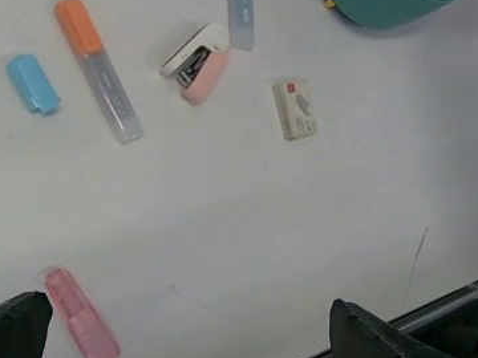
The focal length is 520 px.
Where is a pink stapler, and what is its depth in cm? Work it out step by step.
Position in the image: (199, 60)
Endpoints: (182, 84), (227, 39)
Apparent size = sqrt((227 - 182)^2 + (84 - 39)^2) = 64 px
True size ≈ 5.6 cm
Distance = focal length * true size / apparent size = 520 * 5.6 / 64 = 45.5 cm
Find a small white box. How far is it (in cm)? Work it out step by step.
Position in the image: (291, 92)
Endpoints: (288, 79), (302, 137)
Apparent size = sqrt((302 - 288)^2 + (137 - 79)^2) = 60 px
True size ≈ 5.7 cm
Distance = focal length * true size / apparent size = 520 * 5.7 / 60 = 49.4 cm
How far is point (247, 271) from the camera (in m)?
0.489
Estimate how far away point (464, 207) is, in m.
0.642
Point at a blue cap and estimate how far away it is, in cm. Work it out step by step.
Position in the image: (25, 73)
Endpoints: (16, 56), (49, 113)
Apparent size = sqrt((49 - 16)^2 + (113 - 56)^2) = 66 px
True size ≈ 4.7 cm
Distance = focal length * true size / apparent size = 520 * 4.7 / 66 = 37.0 cm
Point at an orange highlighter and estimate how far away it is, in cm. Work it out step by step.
Position in the image: (72, 16)
Endpoints: (64, 0), (132, 140)
Apparent size = sqrt((132 - 64)^2 + (140 - 0)^2) = 156 px
True size ≈ 11.7 cm
Distance = focal length * true size / apparent size = 520 * 11.7 / 156 = 39.0 cm
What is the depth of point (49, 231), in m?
0.404
